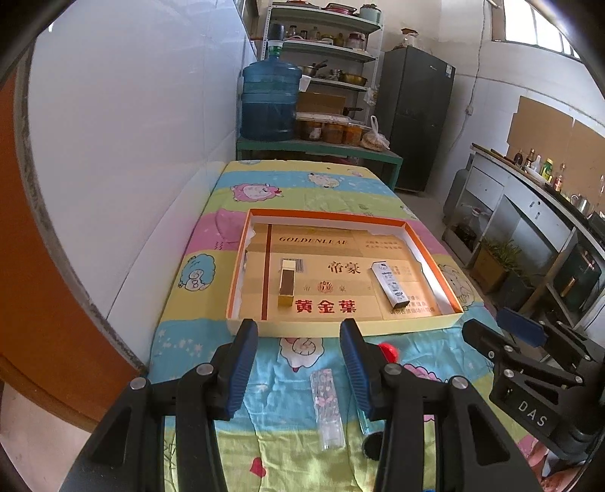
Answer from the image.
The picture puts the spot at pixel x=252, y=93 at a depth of 0.79m.
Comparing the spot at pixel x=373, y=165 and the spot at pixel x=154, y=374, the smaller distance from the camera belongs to the spot at pixel x=154, y=374.
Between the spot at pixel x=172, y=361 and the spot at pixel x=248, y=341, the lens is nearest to the spot at pixel x=248, y=341.
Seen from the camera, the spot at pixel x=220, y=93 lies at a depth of 0.48m.
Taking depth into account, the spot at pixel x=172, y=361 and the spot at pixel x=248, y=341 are 0.16m apart.
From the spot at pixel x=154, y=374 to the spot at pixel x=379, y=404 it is 0.23m.
